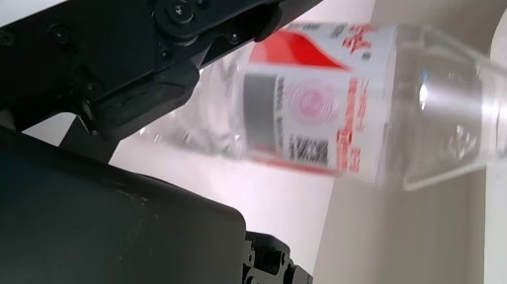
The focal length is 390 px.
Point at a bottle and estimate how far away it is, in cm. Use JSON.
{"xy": [401, 107], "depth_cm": 12.7}
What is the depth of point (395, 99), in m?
0.127
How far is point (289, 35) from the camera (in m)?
0.148
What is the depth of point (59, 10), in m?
0.071
